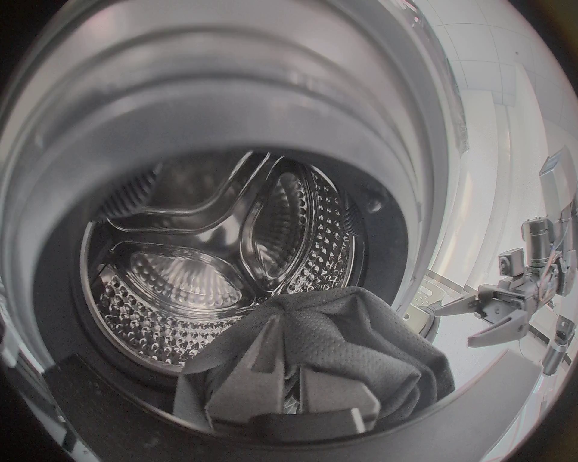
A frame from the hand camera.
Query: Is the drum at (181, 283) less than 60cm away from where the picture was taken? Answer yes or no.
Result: yes
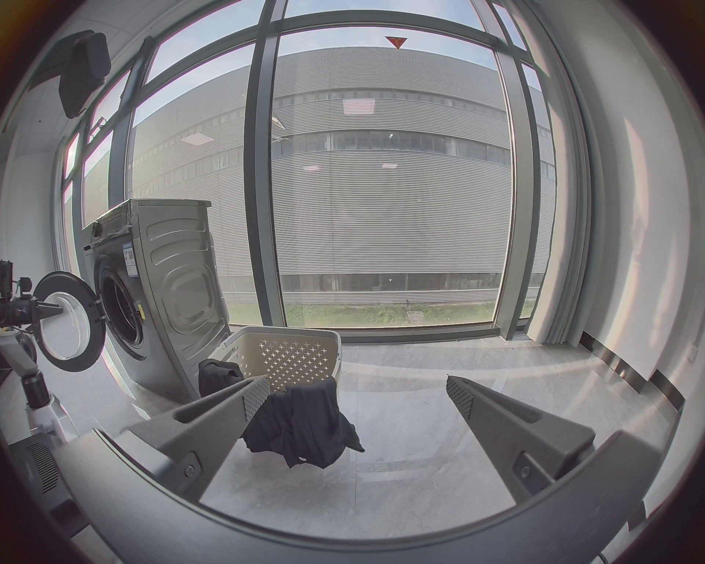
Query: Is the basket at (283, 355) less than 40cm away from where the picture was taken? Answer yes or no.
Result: no
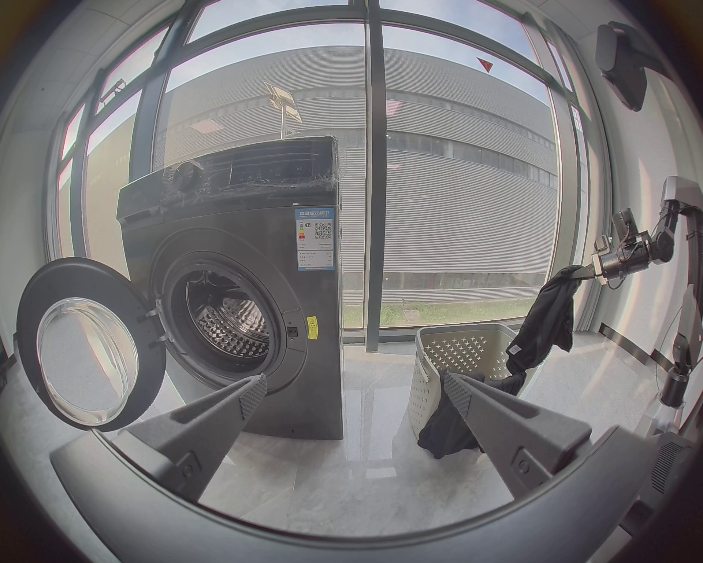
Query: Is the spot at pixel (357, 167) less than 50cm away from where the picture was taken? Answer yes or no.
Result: no
